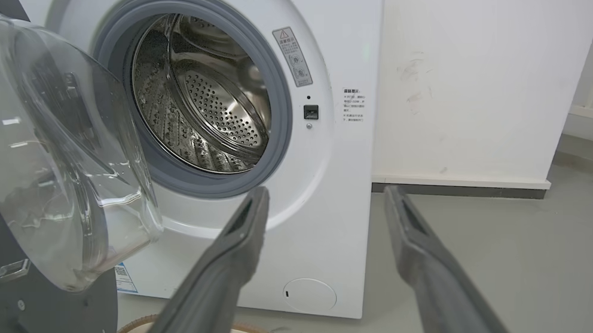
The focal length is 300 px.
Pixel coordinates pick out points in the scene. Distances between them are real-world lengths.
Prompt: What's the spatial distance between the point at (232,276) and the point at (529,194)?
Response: I get 127.2 cm.

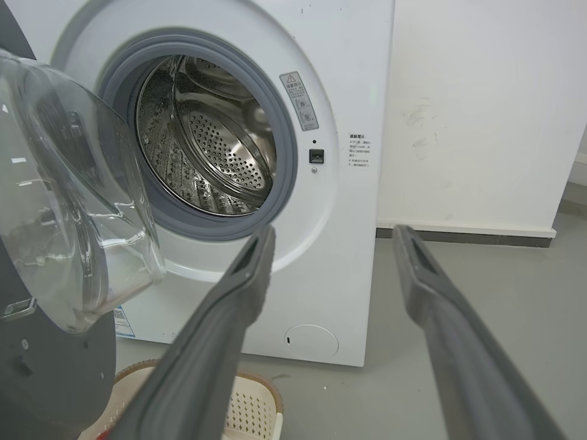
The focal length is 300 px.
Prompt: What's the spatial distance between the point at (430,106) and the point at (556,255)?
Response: I get 69.8 cm.

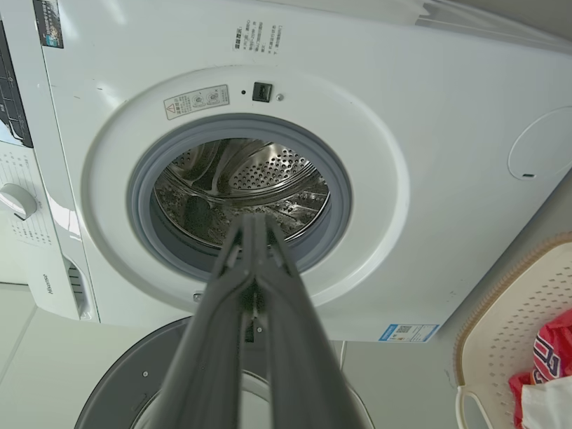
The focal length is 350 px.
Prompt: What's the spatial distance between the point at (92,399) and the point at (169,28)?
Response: I get 55.6 cm.

